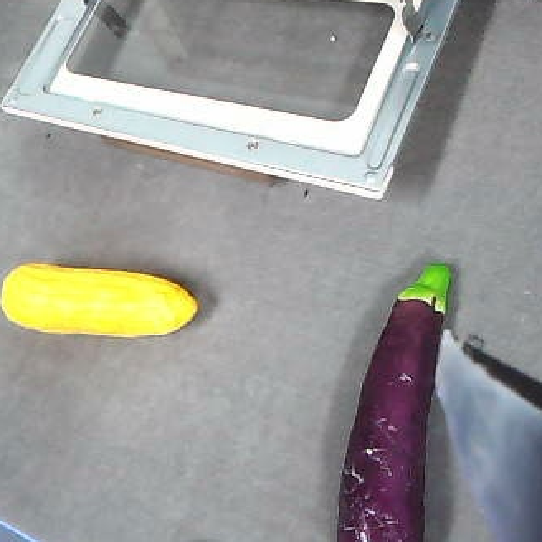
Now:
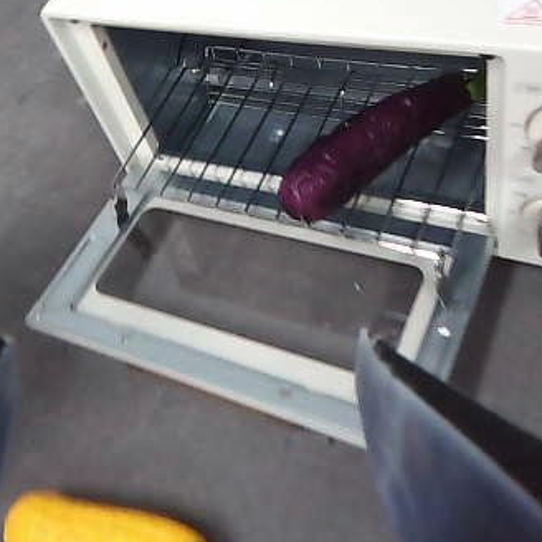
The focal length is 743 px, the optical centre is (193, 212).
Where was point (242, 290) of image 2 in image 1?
[217, 57]
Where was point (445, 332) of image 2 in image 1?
[413, 68]
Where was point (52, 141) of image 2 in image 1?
out of view
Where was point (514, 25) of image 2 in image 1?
out of view
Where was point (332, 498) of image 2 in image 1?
[306, 242]
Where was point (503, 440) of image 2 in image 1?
on the gripper
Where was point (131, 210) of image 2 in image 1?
out of view
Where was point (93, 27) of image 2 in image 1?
out of view
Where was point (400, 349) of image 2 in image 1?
[368, 90]
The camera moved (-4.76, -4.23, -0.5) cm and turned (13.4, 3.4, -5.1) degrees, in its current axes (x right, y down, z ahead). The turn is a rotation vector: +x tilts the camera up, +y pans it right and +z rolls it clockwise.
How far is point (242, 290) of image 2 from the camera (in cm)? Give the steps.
In image 1: (217, 57)
Lens distortion: small
Without the rotation = (217, 57) rotated by (-13.4, -3.4, 5.1) degrees = (178, 234)
Parallax in x = 178 - 242 = -64 px
Pixels from centre = 178 - 193 = -15 px
Depth = (focal length * move right - pixels from centre * move ahead) / parallax = (743 * (-4.76) - (-15) * (-0.5)) / (-64) = (-3536.68 - 7.5) / (-64) = -3544.18 / (-64) = 55.4 cm
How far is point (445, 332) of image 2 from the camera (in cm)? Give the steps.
In image 1: (413, 68)
Lens distortion: small
Without the rotation = (413, 68) rotated by (-13.4, -3.4, 5.1) degrees = (367, 262)
Parallax in x = 367 - 445 = -78 px
Pixels from centre = 367 - 193 = 174 px
Depth = (focal length * move right - pixels from centre * move ahead) / parallax = (743 * (-4.76) - 174 * (-0.5)) / (-78) = (-3536.68 - (-87)) / (-78) = -3449.68 / (-78) = 44.2 cm
